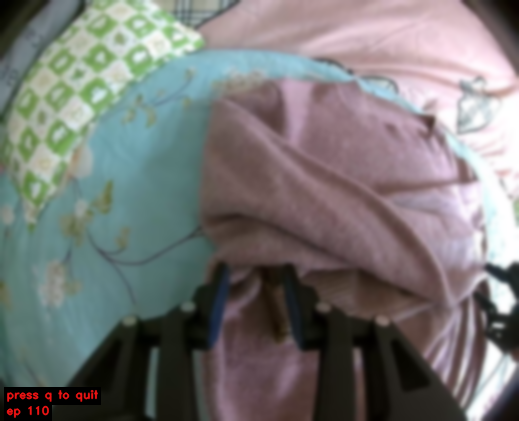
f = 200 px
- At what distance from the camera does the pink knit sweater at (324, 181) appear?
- 4.9 in.
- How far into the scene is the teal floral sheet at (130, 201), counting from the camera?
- 5.7 in.
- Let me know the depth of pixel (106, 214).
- 5.4 in.
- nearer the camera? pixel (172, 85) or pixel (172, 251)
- Pixel (172, 251).
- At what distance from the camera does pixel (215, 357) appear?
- 4.0 in.
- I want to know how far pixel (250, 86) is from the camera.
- 7.3 in.
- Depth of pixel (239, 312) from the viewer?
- 4.7 in.
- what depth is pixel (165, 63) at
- 7.4 in.
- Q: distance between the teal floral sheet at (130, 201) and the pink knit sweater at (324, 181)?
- 6.0 in.
